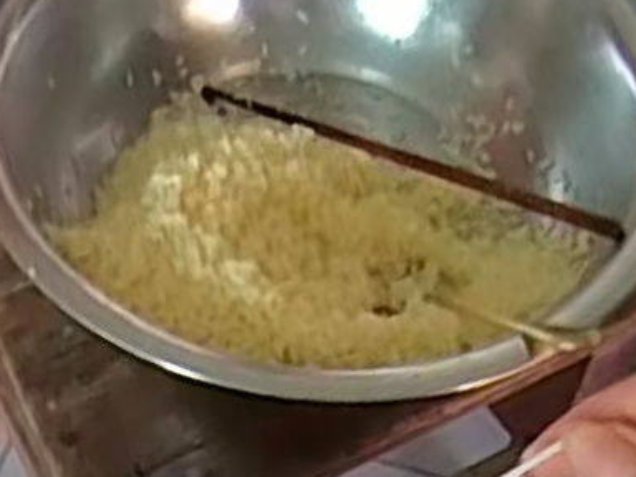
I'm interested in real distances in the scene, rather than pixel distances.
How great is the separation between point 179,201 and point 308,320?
88mm

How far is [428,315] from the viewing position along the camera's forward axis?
20.78 inches

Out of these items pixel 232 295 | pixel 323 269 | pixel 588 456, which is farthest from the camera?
pixel 323 269

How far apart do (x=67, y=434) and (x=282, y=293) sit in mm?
115

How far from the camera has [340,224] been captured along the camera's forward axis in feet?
1.96

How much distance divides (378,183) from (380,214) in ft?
0.10

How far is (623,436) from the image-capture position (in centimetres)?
29.2

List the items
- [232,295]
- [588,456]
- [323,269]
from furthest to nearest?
[323,269]
[232,295]
[588,456]

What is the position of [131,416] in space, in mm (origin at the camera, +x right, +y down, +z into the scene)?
(-84, 80, 543)

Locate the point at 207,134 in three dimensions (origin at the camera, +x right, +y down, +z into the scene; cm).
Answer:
(-5.4, -5.1, 59.6)

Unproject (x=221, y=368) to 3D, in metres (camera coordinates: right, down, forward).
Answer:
(-0.038, 0.051, 0.471)

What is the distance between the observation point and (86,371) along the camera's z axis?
565 millimetres

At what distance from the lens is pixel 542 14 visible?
2.007 ft

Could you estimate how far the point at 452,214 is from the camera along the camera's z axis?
2.049ft

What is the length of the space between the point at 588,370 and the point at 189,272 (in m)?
0.25

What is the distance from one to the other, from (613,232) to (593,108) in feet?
0.31

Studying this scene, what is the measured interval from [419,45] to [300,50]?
72 mm

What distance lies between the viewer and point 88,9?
21.62 inches

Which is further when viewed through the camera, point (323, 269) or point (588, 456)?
point (323, 269)

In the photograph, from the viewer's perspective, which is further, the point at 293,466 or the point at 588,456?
the point at 293,466

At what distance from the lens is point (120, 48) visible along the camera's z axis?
575mm

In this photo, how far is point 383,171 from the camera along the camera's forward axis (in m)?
0.62
